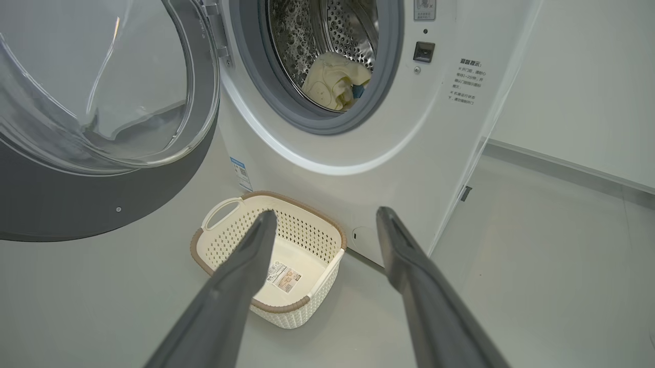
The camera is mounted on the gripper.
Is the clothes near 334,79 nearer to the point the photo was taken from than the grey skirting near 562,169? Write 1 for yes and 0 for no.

1

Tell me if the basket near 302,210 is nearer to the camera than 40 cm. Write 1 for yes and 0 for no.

0

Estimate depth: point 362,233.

56.5 cm.

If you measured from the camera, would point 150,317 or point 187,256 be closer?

Point 150,317.

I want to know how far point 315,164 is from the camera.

54.7 cm.

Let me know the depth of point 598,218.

73.0 cm.

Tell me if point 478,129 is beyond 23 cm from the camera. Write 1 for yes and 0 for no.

1

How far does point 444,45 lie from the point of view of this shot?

28.3 cm.

